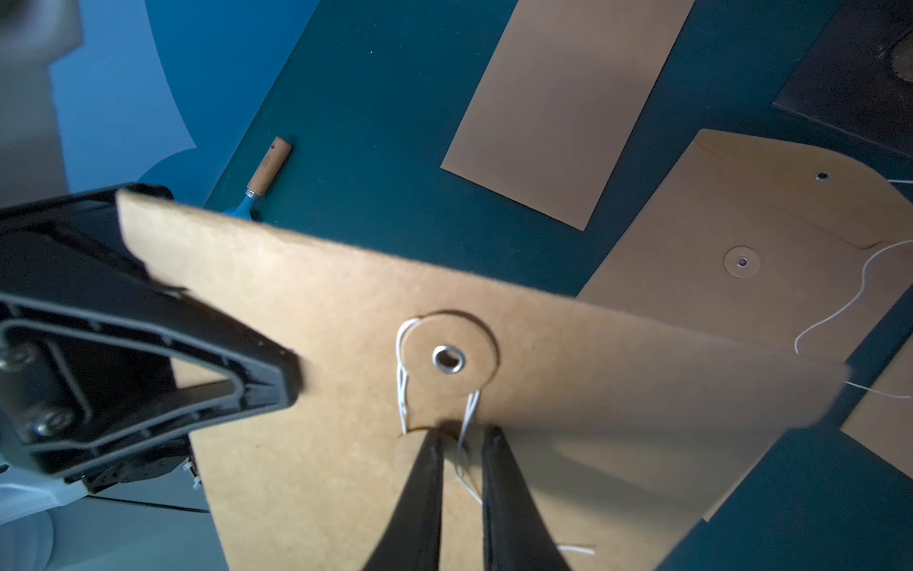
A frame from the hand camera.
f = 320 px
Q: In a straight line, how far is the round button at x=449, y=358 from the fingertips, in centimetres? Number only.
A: 3.2
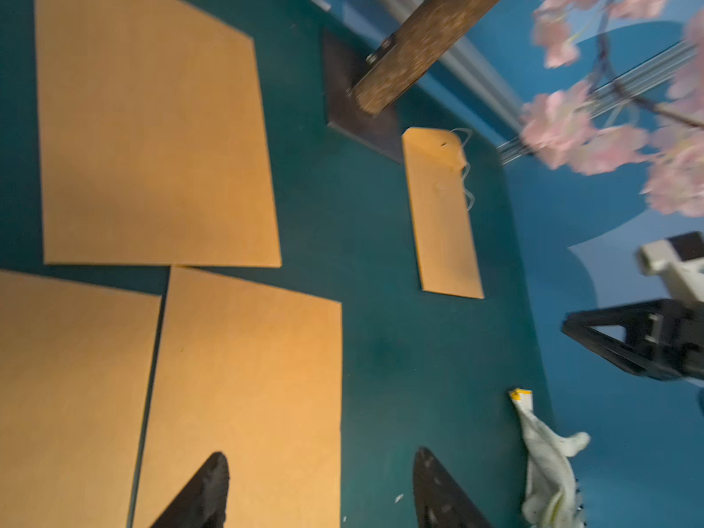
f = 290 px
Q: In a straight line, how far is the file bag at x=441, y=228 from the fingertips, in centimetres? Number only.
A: 44.5
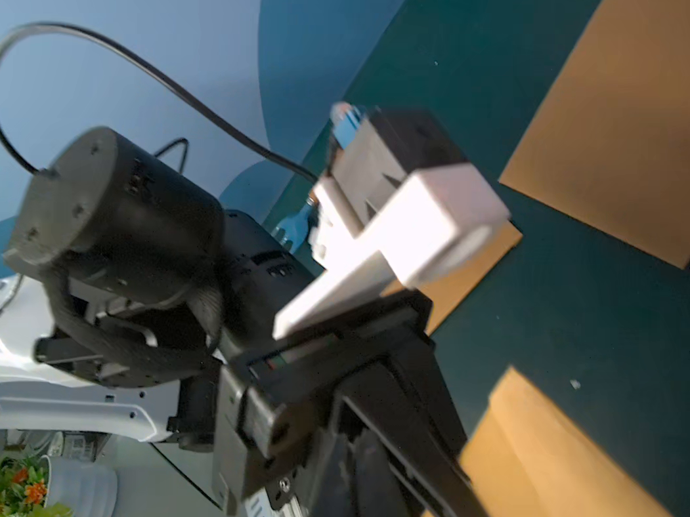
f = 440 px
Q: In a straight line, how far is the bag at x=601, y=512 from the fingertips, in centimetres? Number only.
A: 6.4
